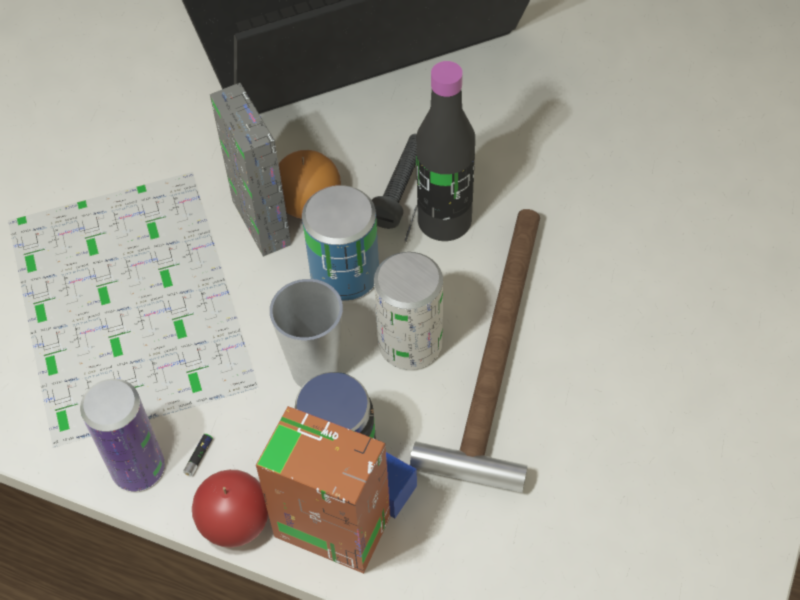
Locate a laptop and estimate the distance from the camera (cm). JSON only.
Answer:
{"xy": [335, 40], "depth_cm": 135.1}

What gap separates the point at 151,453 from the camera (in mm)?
1178

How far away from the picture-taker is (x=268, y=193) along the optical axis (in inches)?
50.63

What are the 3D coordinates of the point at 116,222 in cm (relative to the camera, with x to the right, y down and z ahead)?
(-31.4, -8.6, 139.6)

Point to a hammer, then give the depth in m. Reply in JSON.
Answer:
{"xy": [489, 380], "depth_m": 1.246}

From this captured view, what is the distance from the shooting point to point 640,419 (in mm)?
1248

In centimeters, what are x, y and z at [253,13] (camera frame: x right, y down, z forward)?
(-18.1, -35.3, 155.4)

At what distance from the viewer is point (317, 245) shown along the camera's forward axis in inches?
49.42

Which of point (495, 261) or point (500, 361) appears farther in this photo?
point (495, 261)

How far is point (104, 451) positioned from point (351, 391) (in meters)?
0.231

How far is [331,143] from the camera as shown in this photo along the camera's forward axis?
4.765 feet

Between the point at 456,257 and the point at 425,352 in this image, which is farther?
the point at 456,257

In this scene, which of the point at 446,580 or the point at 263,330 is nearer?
the point at 446,580

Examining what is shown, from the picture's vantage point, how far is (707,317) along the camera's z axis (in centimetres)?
131.2

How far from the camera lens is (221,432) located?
4.099 feet

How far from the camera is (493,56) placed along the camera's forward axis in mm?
1522

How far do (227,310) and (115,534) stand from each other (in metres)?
0.966

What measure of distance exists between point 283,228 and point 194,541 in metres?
0.348

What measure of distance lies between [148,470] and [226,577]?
972 millimetres
